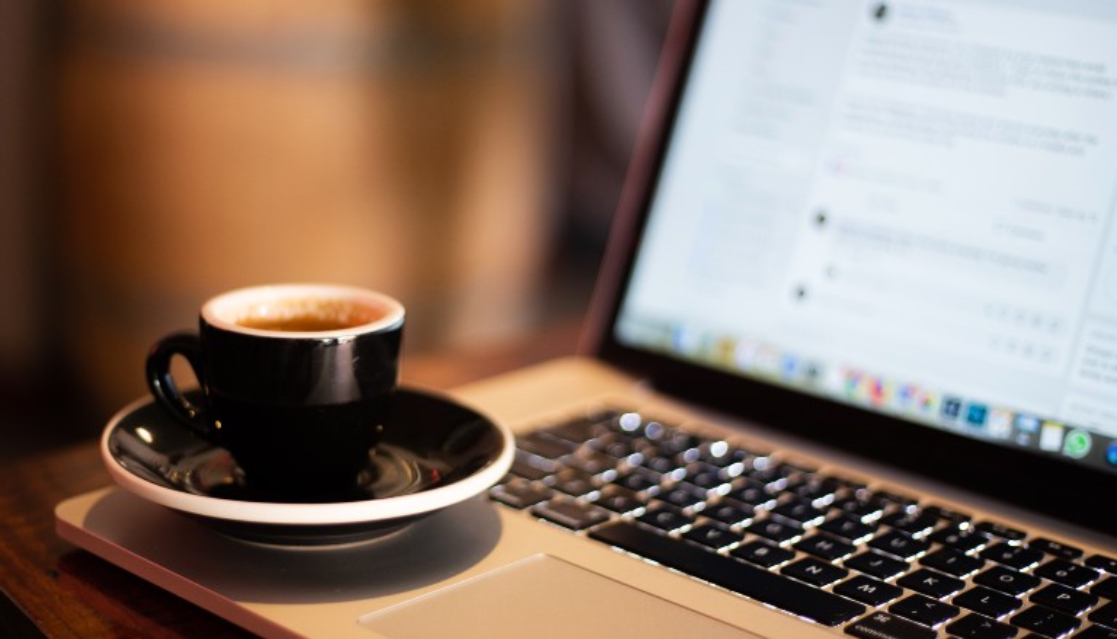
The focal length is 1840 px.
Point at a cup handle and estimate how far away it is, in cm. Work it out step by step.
Position in the image: (167, 382)
Edge pixels: (167, 335), (199, 434)
Apparent span = √((199 − 167)² + (434 − 335)²) = 104 px
Real span ≈ 3.2 cm
Distance from the camera = focal length × real span ÷ apparent span = 1840 × 3.2 ÷ 104 = 56.6 cm
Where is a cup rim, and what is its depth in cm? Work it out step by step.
Position in the image: (290, 290)
Edge pixels: (202, 307), (403, 309)
Apparent span = √((403 − 202)² + (309 − 307)²) = 201 px
Real span ≈ 6.3 cm
Distance from the camera = focal length × real span ÷ apparent span = 1840 × 6.3 ÷ 201 = 57.7 cm
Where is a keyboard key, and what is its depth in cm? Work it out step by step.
Position in the image: (730, 574)
Edge pixels: (594, 530), (858, 614)
Apparent span = √((858 − 594)² + (614 − 530)²) = 277 px
Real span ≈ 8.2 cm
Distance from the camera = focal length × real span ÷ apparent span = 1840 × 8.2 ÷ 277 = 54.5 cm
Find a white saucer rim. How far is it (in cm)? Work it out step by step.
Position in the image: (310, 510)
Edge pixels: (121, 486), (511, 466)
Apparent span = √((511 − 121)² + (486 − 466)²) = 391 px
Real span ≈ 11.0 cm
Distance from the camera = focal length × real span ÷ apparent span = 1840 × 11.0 ÷ 391 = 51.8 cm
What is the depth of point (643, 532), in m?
0.57
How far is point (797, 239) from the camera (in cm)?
67.0
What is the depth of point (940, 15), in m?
0.65
